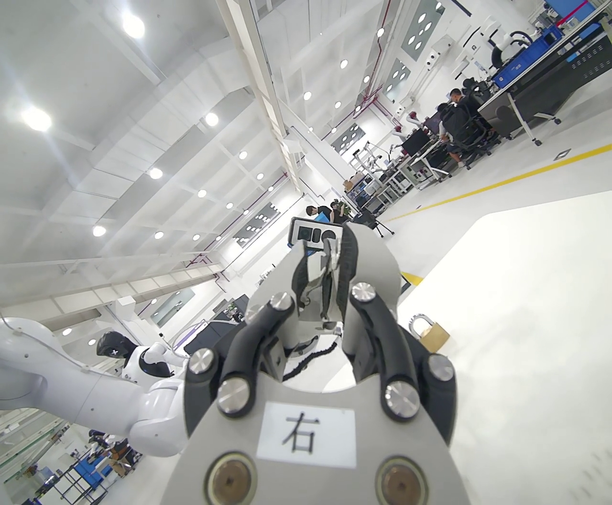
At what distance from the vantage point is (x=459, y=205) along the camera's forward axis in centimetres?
287.6

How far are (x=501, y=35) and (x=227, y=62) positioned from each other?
10.864 feet

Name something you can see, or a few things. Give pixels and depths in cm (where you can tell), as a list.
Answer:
- padlock (432, 333): 36.0 cm
- key (328, 268)

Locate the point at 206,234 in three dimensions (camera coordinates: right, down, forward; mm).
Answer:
(-2799, -229, 6005)

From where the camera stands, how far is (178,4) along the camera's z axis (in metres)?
1.938

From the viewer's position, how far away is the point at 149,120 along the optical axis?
8.086 ft

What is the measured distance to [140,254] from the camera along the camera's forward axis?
4.518m

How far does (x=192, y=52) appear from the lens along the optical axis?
2.378 metres

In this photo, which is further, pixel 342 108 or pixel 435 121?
pixel 342 108

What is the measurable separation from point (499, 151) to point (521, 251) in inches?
153.30

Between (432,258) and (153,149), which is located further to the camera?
(153,149)

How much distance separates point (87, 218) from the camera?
2.881 meters

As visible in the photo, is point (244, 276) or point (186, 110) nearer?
point (186, 110)

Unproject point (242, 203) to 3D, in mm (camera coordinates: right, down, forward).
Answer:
(-1933, -1104, 6405)

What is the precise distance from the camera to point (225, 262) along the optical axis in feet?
21.380

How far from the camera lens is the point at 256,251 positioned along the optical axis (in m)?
6.462

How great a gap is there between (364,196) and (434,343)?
208.48 inches

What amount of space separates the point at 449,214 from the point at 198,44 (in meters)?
3.618
